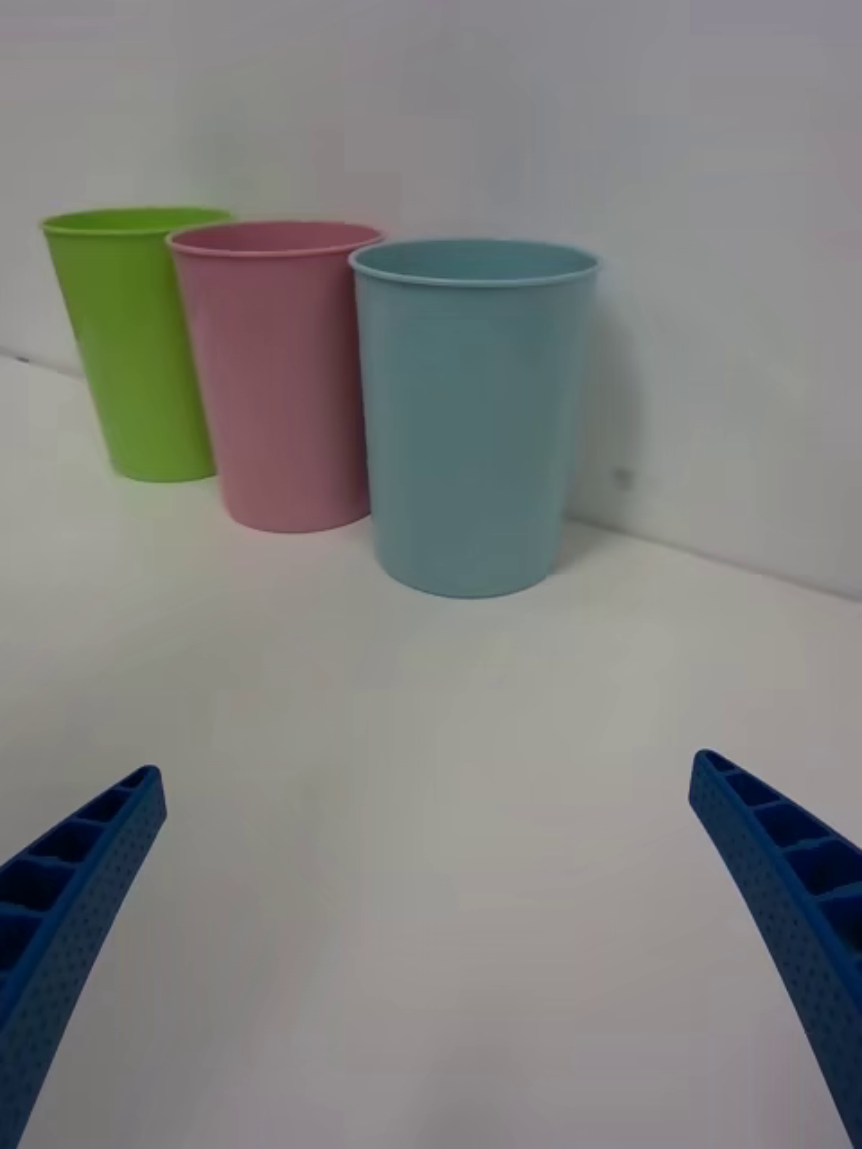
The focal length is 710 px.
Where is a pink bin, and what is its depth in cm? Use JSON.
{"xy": [273, 329], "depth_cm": 50.9}
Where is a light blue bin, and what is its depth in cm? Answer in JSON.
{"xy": [471, 388], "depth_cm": 43.4}
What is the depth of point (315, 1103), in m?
0.257
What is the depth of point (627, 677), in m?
0.453
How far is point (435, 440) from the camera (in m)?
0.460
